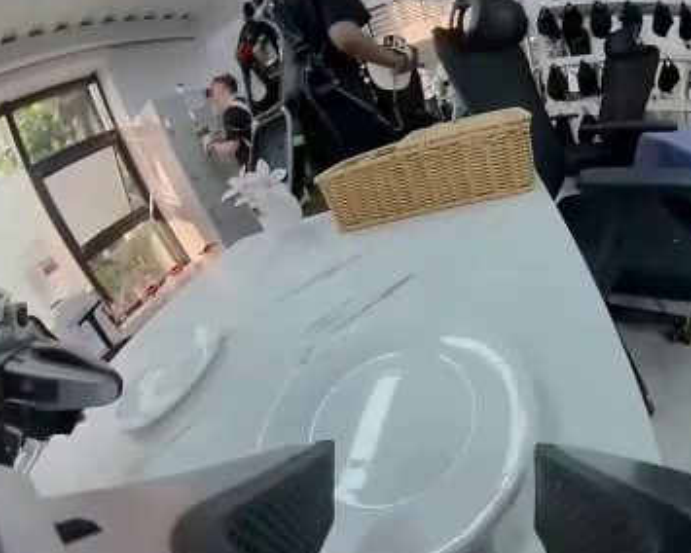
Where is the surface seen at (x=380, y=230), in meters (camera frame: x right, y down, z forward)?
(0.048, -0.066, 0.417)

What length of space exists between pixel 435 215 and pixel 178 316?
1.475 feet

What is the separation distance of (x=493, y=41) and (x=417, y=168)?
561 millimetres

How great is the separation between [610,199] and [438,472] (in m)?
0.523

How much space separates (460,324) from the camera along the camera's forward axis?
0.191 meters

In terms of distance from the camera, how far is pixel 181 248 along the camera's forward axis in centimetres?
300.4

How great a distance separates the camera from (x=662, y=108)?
4.416 feet

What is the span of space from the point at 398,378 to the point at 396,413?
0.087 ft

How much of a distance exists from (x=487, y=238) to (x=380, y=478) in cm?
24.6

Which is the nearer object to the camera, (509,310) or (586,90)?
(509,310)

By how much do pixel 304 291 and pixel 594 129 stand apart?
1529 mm

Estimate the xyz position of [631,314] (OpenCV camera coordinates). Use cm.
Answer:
(97.9, 11.5, 70.2)

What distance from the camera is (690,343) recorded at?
1.838 ft

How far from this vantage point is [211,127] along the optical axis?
8.652 feet

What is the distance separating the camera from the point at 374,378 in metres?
0.185

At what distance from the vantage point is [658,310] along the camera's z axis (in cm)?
69.2

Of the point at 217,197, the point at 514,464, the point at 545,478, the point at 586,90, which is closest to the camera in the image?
the point at 545,478

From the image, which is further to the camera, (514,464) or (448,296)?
(448,296)

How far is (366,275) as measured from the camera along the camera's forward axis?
0.317 metres

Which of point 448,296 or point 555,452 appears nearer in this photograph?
point 555,452

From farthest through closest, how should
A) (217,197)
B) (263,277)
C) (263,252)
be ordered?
(217,197)
(263,252)
(263,277)

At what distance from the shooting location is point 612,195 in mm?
352

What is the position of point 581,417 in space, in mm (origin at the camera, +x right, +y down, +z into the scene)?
(107, 67, 98)
